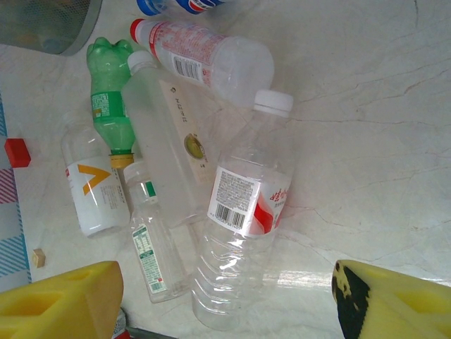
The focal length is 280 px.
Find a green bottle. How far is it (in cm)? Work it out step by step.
Pixel: (107, 58)
Edges: (109, 42), (112, 166)
Apparent size = √((112 − 109)² + (166 − 42)²) = 124 px
Physical size ≈ 15.4 cm
Depth = focal length × physical size / apparent size = 280 × 15.4 / 124 = 34.8 cm
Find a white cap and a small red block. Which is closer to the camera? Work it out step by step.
White cap: at (270, 102), depth ≈ 22.4 cm
Small red block: at (16, 150), depth ≈ 59.3 cm
Compare the depths: 22.4 < 59.3
Closer to the camera: white cap
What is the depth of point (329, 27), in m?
0.235
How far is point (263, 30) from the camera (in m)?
0.269
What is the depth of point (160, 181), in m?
0.290
